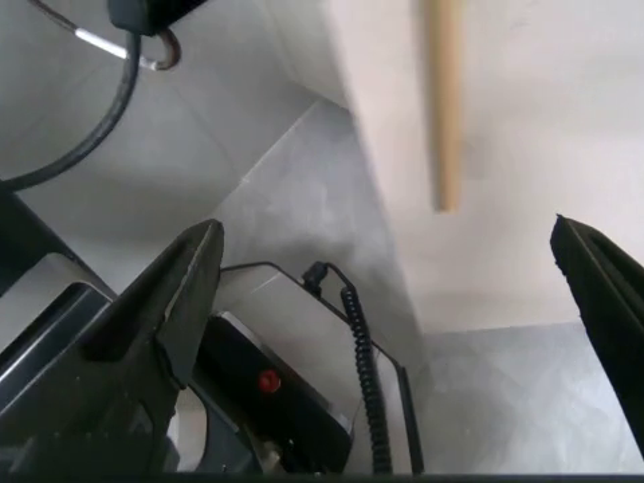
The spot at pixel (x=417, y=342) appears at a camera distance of 77.6 cm.
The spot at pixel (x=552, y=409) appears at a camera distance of 67.9 cm.
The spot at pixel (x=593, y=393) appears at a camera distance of 67.1 cm.
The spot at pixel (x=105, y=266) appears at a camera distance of 88.9 cm.
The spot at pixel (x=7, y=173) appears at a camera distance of 67.3 cm.
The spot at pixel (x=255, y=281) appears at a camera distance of 63.1 cm.
